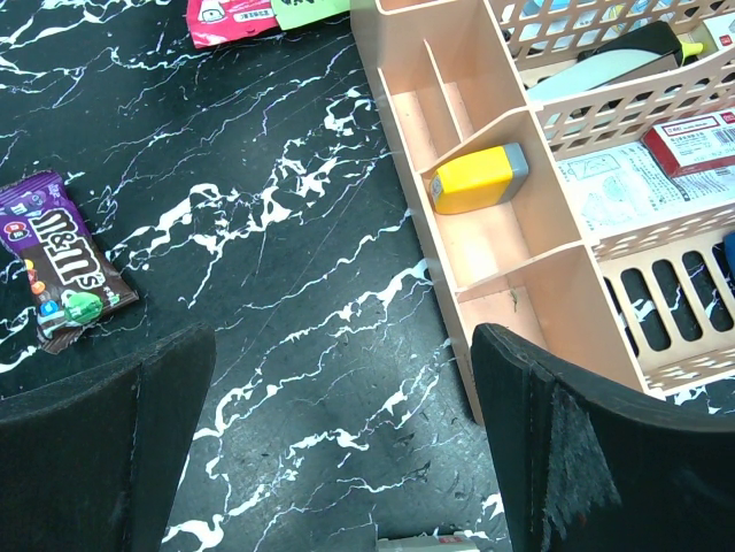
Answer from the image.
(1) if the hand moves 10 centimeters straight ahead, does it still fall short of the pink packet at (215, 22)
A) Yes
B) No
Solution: A
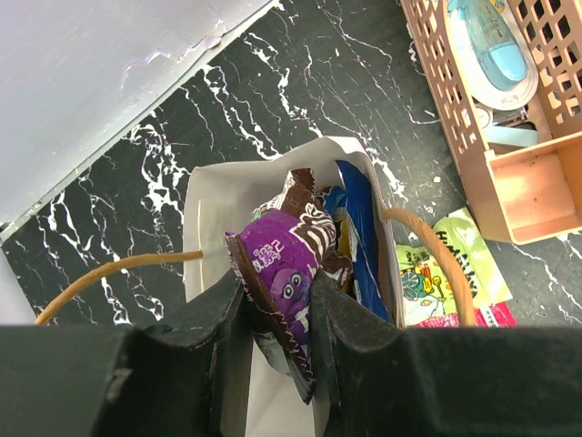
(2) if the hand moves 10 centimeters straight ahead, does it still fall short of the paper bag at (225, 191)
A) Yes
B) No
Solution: B
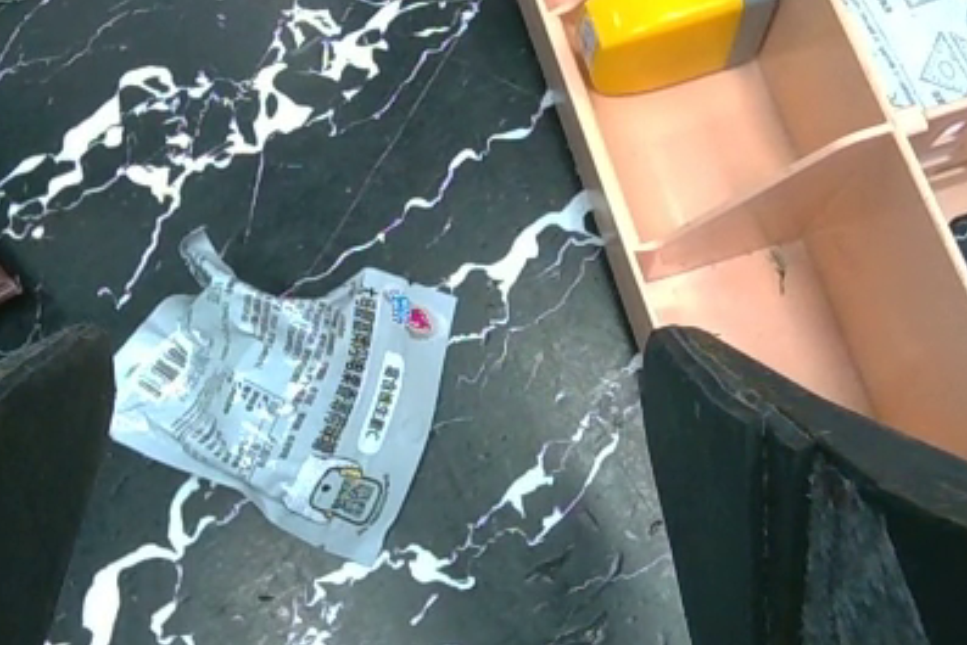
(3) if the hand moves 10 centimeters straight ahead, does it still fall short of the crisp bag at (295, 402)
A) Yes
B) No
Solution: B
